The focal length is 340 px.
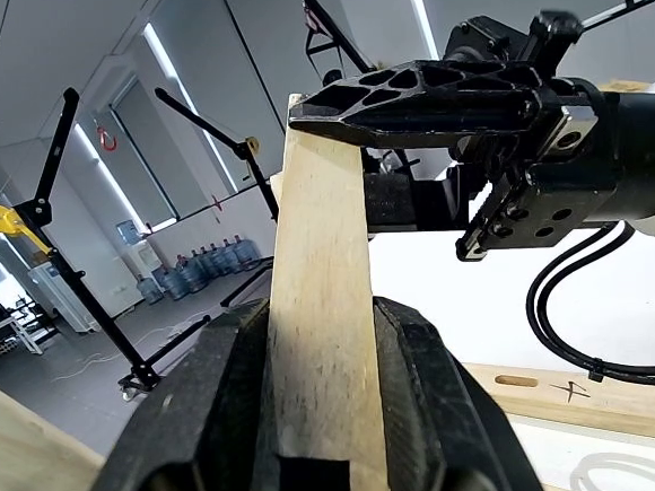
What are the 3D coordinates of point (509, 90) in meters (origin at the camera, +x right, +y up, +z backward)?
(0.062, 0.052, -0.122)

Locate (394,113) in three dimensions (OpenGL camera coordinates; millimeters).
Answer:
(22, 43, -117)

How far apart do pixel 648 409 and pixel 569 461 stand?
0.06 meters

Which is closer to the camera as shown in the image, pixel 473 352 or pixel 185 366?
pixel 185 366

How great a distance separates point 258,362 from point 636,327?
0.36m

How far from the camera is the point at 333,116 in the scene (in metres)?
0.12

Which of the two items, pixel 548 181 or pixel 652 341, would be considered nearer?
pixel 548 181

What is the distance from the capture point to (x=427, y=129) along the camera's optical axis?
0.12m

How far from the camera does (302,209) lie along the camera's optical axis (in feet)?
0.34

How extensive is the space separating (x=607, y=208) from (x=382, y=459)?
0.468 feet

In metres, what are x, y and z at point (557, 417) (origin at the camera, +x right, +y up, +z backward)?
(0.167, -0.125, -0.239)

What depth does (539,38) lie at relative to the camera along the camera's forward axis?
0.459 feet

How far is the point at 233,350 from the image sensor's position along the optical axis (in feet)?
0.21

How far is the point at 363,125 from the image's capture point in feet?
0.38

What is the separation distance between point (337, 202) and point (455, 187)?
0.09 meters

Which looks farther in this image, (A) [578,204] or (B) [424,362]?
(A) [578,204]

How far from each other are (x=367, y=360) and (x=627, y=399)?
24.5cm

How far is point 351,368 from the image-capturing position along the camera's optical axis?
0.08 m

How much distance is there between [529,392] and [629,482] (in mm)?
75

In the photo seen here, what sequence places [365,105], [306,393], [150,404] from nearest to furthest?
[150,404] → [306,393] → [365,105]

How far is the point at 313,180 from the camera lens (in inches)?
4.24

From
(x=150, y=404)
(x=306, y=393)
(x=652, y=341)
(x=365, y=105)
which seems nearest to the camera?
(x=150, y=404)

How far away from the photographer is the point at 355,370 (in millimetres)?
77
